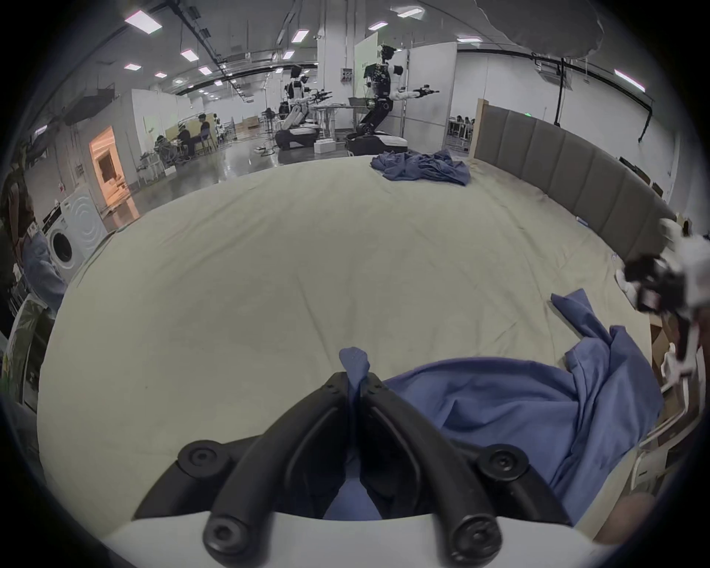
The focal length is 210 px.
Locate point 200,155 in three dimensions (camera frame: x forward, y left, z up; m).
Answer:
(4.271, 4.543, 3.824)

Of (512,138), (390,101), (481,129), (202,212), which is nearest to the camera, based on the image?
(202,212)

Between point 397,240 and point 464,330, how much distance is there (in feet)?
0.548

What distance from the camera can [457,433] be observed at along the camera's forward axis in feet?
0.405

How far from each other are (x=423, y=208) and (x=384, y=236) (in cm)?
15.0

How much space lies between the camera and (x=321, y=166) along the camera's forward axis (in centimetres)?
61.0

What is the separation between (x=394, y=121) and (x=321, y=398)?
13.117 feet

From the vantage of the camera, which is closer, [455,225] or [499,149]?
[455,225]

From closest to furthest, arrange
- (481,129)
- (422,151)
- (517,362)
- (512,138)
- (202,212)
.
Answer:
(517,362), (202,212), (512,138), (481,129), (422,151)

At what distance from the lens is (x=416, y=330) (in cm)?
20.2

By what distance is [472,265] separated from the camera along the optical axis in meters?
0.275

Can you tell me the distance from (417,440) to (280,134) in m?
4.049

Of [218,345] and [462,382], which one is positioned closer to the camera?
[462,382]

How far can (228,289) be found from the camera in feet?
0.782

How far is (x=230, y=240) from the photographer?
0.317 m

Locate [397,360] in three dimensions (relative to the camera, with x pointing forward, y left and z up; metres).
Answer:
(0.181, -0.038, -0.068)

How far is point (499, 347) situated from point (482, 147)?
3.983 ft

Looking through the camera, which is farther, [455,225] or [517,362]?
[455,225]

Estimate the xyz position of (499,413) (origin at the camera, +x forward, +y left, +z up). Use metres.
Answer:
(0.123, -0.117, -0.104)

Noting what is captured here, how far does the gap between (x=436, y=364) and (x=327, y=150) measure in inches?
132.96

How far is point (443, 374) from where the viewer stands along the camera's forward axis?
14.9 centimetres

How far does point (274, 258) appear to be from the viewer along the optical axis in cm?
28.0

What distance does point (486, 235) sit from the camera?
1.105 feet
